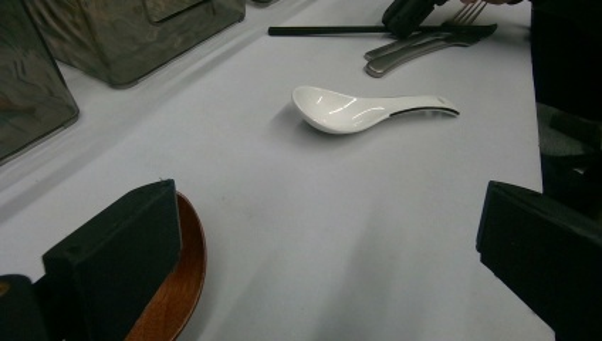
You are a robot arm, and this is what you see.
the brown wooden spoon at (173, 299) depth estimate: 11.6 centimetres
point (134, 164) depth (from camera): 16.6 centimetres
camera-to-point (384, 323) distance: 12.9 centimetres
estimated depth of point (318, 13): 32.0 centimetres
